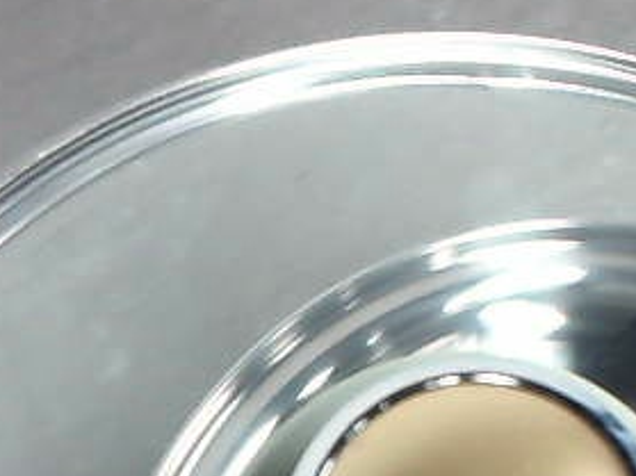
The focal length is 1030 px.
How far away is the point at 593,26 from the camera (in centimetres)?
56.8

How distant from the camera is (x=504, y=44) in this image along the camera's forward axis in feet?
0.65

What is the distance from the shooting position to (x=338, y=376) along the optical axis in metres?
0.19

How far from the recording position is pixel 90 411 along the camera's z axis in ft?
0.67

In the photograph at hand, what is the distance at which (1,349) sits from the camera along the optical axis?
19.6 cm

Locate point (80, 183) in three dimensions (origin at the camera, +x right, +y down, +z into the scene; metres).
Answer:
(-0.040, -0.009, 0.189)

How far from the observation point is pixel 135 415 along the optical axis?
0.664ft

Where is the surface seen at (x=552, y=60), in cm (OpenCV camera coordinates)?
(4.5, -3.4, 19.6)

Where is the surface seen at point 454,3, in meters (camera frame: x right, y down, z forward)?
(0.078, -0.134, 0.597)

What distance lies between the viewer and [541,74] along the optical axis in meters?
0.20

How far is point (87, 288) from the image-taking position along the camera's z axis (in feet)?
0.64

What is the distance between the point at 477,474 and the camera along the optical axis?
0.363 ft
